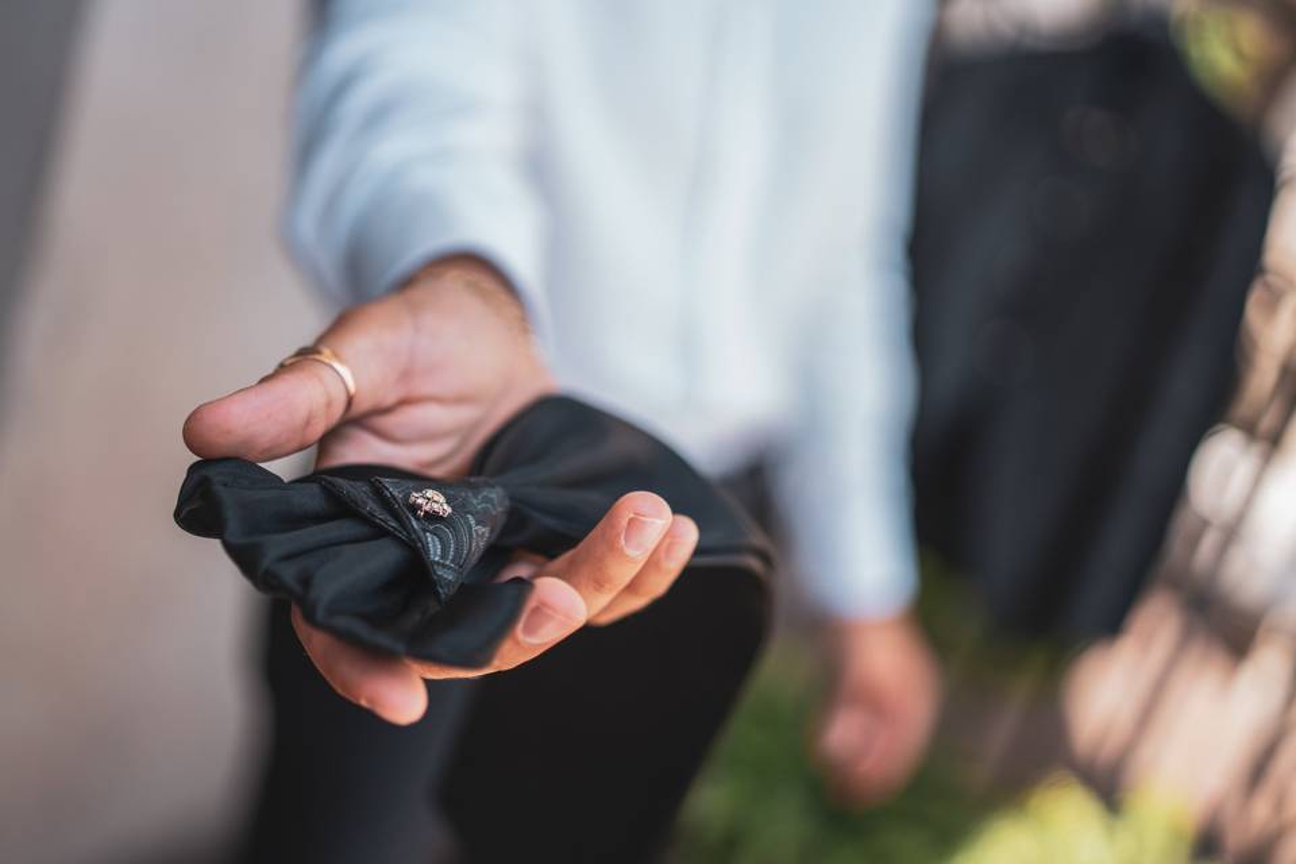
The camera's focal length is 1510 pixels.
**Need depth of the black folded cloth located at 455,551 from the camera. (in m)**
about 0.454m

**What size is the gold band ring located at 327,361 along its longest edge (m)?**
about 0.023m

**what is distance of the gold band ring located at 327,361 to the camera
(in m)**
about 0.499m

